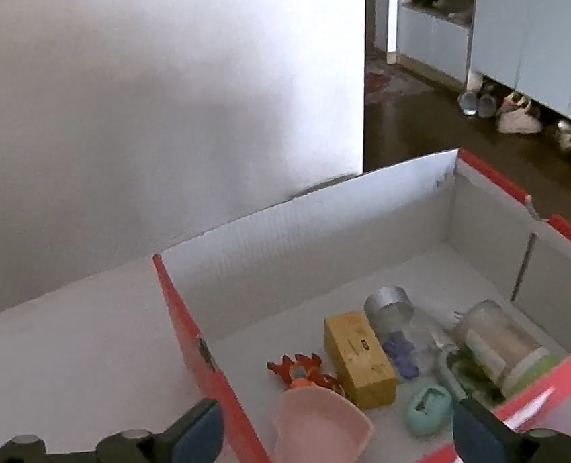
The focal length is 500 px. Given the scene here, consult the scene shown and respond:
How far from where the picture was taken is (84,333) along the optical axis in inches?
17.31

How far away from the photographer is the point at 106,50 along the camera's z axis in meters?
0.98

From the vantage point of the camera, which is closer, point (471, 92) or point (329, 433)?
point (329, 433)

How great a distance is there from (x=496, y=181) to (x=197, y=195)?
97.0 cm

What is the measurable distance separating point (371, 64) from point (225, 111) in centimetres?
211.1

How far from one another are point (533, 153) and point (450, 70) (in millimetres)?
795

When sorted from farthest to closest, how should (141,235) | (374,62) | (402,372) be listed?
(374,62), (141,235), (402,372)

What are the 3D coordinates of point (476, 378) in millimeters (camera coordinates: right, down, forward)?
(144, 111, 350)

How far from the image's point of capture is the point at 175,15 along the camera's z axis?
1.01 meters

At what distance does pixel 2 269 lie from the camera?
43.51 inches

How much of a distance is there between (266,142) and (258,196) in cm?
15.9

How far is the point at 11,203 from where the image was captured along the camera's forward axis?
103.8cm

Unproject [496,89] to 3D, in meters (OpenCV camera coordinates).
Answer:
(1.113, -0.793, 2.473)

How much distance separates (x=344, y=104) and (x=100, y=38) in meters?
0.68

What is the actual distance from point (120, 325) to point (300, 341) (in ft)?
0.56

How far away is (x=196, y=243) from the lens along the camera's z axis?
356mm

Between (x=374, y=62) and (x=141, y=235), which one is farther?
(x=374, y=62)

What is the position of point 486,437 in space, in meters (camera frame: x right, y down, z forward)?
(0.048, 0.049, 0.106)

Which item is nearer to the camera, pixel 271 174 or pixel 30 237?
pixel 30 237

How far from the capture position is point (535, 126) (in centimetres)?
221.2

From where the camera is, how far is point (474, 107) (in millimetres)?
2443

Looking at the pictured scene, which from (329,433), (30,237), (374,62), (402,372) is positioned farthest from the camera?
(374,62)

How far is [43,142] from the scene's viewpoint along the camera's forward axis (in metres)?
1.01
